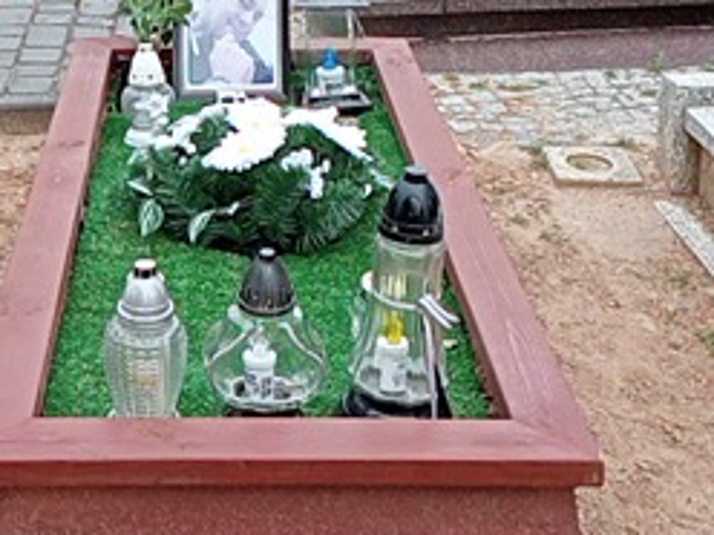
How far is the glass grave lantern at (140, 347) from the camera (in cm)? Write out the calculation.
Edge pixels: (146, 257), (146, 417)
Actual size ~ 21.8 cm
Size in the image = 417 - 257 = 160 px
Focal length ~ 1490 px
Distance from the camera = focal length * actual size / size in the image = 1490 * 21.8 / 160 = 203.0 cm
